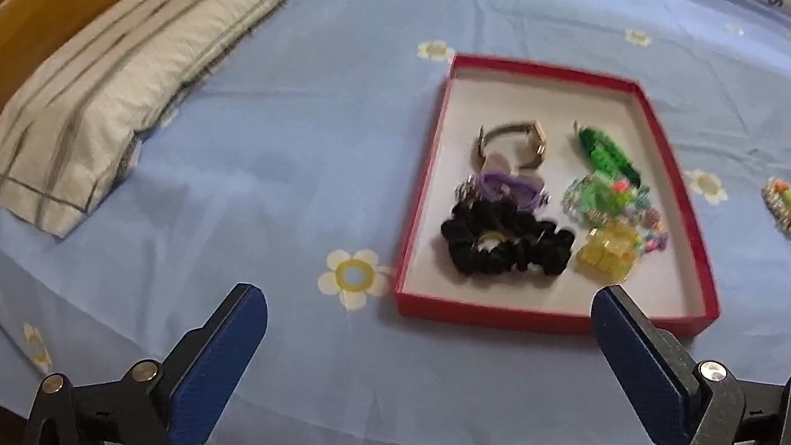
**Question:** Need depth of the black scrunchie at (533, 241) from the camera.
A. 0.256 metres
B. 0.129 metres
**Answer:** A

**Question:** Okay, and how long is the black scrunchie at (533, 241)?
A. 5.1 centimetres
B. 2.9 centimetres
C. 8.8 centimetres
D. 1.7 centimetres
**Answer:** C

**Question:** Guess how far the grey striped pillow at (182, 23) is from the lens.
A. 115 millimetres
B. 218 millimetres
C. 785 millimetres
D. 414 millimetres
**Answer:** D

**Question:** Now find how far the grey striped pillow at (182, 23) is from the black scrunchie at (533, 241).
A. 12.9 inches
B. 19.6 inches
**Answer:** B

